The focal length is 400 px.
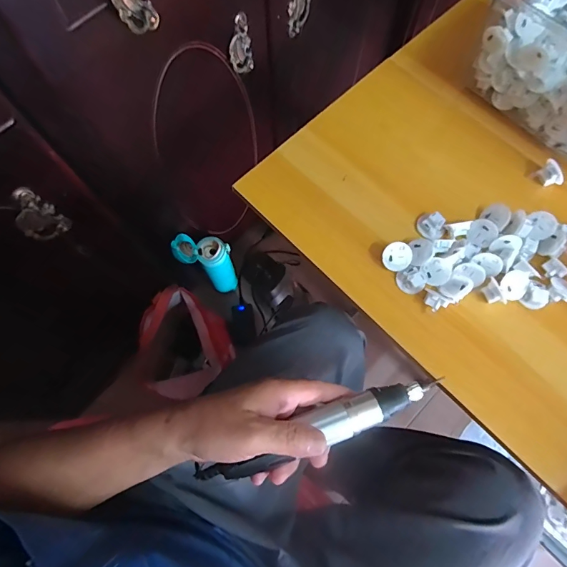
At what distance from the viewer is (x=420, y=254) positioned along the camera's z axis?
45.9cm

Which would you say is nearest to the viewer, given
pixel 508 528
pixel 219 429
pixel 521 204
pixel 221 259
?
pixel 219 429

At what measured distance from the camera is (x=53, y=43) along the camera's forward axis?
1.180 feet

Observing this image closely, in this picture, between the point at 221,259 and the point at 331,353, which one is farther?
the point at 221,259

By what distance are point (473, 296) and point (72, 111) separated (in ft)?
1.66

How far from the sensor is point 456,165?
0.52 m

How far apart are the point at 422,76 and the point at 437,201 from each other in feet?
0.55

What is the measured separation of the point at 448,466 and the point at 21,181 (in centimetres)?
57.6

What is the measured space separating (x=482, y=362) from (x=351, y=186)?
9.96 inches

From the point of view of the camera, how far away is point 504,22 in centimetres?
45.5

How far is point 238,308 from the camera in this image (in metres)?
0.94

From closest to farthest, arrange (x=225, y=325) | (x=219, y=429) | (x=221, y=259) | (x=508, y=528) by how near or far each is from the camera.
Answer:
(x=219, y=429), (x=508, y=528), (x=221, y=259), (x=225, y=325)

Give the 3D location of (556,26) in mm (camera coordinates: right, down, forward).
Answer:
(296, -280, 443)

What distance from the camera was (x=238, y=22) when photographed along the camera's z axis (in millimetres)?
503

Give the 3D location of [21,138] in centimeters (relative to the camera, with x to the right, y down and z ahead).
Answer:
(-24.9, -13.8, 36.8)

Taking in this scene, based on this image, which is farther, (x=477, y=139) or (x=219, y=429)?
(x=477, y=139)

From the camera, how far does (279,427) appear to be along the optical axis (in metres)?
0.31

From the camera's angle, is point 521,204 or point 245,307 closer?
point 521,204

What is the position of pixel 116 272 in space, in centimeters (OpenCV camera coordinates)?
(-35.5, -2.3, 83.3)

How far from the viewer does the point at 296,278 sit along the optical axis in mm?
941

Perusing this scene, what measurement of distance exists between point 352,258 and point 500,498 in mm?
292

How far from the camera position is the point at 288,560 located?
0.41 meters

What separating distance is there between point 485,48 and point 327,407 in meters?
0.45
